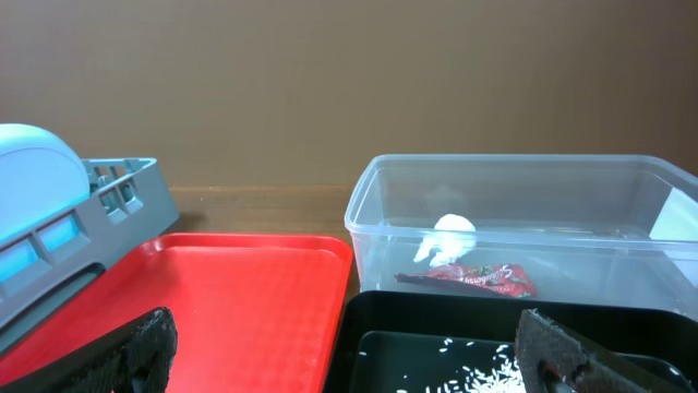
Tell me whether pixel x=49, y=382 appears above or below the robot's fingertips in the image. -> below
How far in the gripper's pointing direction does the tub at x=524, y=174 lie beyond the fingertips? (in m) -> roughly 0.320 meters
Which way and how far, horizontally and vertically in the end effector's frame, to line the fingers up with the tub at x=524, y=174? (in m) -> right by 0.209 meters, down by 0.079 meters
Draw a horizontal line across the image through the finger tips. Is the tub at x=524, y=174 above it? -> yes
